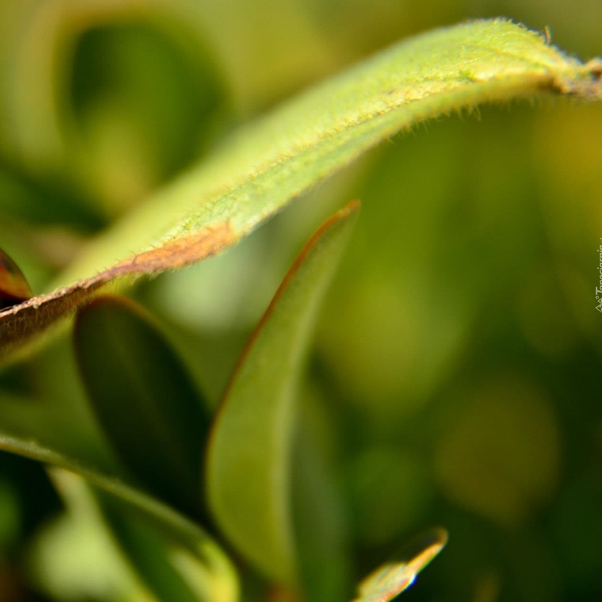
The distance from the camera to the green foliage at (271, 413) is 4.1 centimeters.
